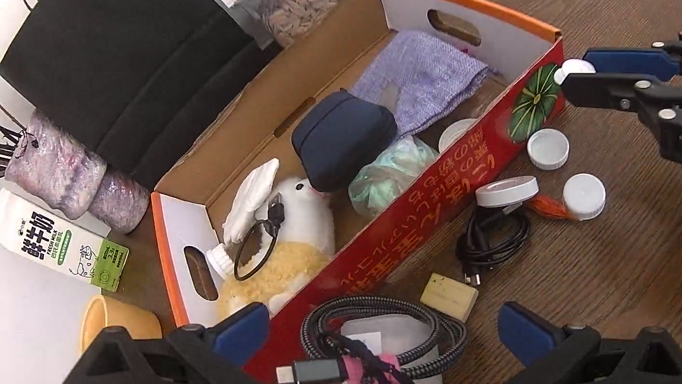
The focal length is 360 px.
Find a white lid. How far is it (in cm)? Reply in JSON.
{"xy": [583, 191], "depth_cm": 20.7}
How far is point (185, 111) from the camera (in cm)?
41.1
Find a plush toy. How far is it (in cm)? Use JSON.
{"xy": [304, 250], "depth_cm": 23.4}
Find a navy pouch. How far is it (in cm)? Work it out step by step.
Position in the image: (344, 132)
Edges: (306, 171), (373, 104)
Span in the image = sqrt((373 - 306)^2 + (171 - 104)^2) = 95 px
True span ≈ 6.6 cm
Depth = focal length * true span / span in the image = 360 * 6.6 / 95 = 25.0 cm
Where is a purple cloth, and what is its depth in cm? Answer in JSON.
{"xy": [433, 75], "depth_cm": 25.7}
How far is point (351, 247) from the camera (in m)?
0.193
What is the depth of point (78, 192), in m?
0.363
